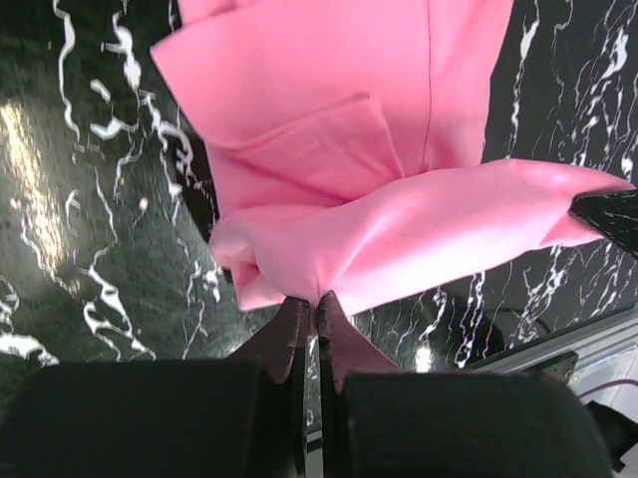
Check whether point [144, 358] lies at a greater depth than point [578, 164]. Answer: no
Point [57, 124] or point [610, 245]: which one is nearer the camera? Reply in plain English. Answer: Measured from the camera, the closer of point [57, 124] and point [610, 245] is point [57, 124].
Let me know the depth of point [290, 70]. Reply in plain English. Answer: Relative to the camera, point [290, 70] sits at a depth of 23.5 cm.
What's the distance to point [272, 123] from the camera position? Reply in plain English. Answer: The camera is separated from point [272, 123] by 24.4 cm.
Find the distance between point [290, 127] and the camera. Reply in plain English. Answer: Point [290, 127] appears at a camera distance of 24.8 cm.
